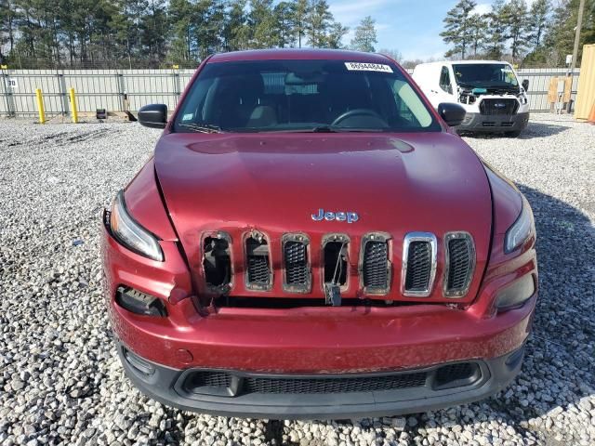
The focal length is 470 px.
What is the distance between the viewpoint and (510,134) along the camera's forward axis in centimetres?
1296

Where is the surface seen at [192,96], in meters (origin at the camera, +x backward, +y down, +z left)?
(-3.10, -0.84, 0.70)

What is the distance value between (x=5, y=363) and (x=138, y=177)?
1307mm

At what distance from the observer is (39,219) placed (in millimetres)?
5141

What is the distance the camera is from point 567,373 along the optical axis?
2.47 metres

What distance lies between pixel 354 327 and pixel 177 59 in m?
57.8

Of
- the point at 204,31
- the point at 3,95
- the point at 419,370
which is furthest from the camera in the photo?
the point at 204,31

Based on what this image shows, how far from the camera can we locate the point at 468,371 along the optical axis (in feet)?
5.89

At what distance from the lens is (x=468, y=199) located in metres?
1.89

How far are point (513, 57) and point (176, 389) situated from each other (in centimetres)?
6885

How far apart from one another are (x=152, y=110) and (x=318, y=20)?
196 feet

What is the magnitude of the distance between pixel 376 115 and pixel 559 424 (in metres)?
1.96

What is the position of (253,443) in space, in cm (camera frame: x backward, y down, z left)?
(-200, 95, 19)

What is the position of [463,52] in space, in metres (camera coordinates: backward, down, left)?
(-61.97, -22.66, -22.04)

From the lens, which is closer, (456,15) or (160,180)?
(160,180)

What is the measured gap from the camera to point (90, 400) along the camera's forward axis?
2240mm

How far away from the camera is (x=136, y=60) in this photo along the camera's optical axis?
153ft

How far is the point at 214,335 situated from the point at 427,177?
1125mm

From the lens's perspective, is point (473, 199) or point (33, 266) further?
point (33, 266)

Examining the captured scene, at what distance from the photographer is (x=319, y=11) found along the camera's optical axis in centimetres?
5816

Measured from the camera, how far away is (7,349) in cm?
265

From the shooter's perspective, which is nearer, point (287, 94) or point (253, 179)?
point (253, 179)

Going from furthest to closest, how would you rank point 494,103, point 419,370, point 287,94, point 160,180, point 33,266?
1. point 494,103
2. point 33,266
3. point 287,94
4. point 160,180
5. point 419,370
